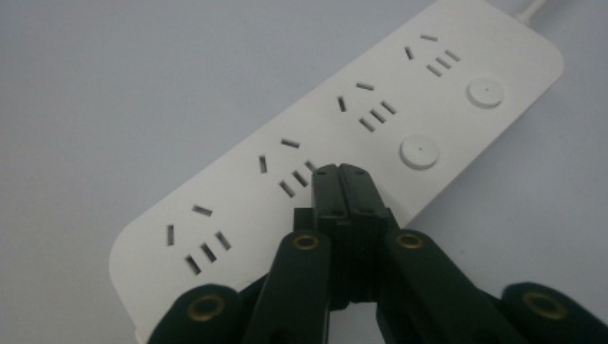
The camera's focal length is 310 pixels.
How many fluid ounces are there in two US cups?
Two US cups contain 16 US fluid ounces.
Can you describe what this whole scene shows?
A white power strip with several sockets and round buttons lies diagonally on a plain pale grey surface. A dark gripper with brass-coloured rings at its joints reaches in from the bottom, its jaws in front of the strip.
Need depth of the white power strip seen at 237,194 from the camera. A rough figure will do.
0.12 m
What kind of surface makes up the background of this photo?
It is a plain, smooth, pale grey surface.
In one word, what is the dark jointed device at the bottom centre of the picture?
Gripper
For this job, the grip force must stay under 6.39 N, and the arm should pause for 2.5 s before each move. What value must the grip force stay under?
6.39 N
